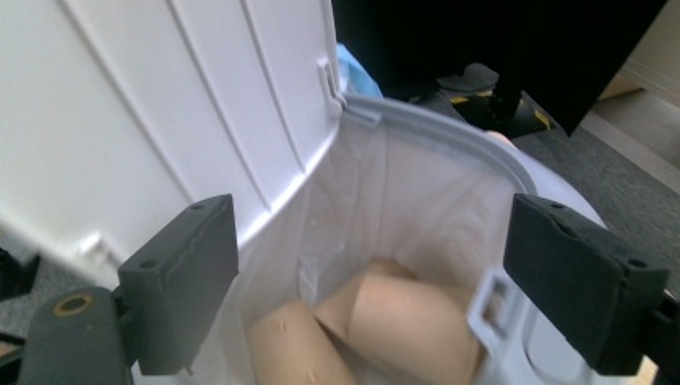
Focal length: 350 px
From this vantage point, how far off is the point at (26, 194)? -> approx. 10.5 centimeters
Which object has the greater depth, the point at (632, 224) or the point at (474, 203)? -> the point at (632, 224)
How far are the point at (177, 207) and the point at (210, 226) from each other? -> approx. 9.1 centimeters
